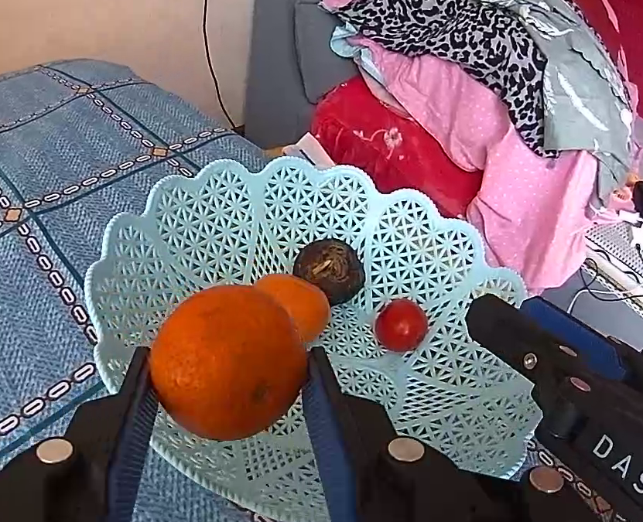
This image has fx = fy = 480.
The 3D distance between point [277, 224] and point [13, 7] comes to 1018 mm.
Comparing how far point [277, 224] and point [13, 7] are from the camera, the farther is point [13, 7].
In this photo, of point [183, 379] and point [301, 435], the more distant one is point [301, 435].
